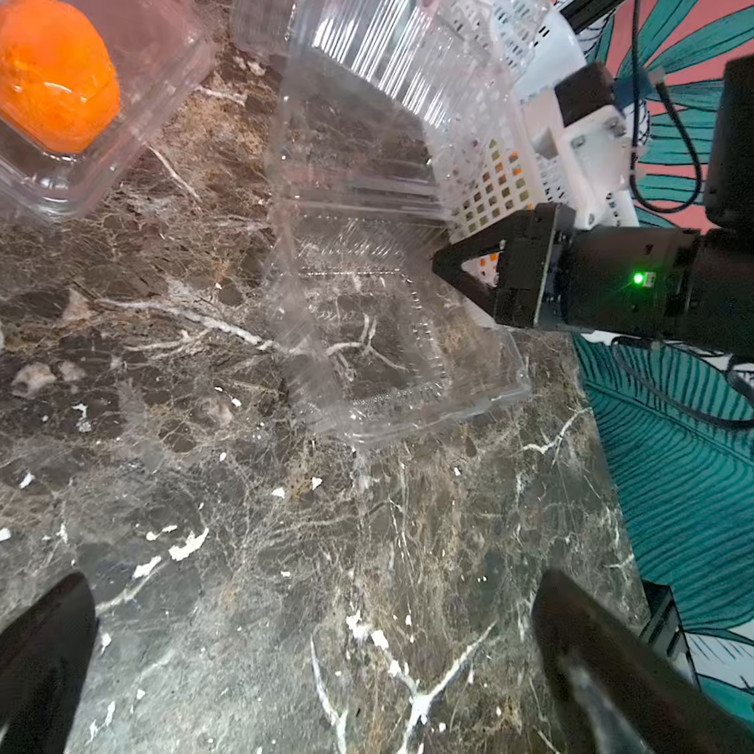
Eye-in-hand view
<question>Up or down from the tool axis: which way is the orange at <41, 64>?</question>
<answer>up</answer>
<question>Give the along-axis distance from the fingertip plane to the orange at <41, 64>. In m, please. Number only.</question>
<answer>0.153</answer>
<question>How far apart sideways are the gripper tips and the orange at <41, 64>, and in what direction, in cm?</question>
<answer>11.1 left</answer>
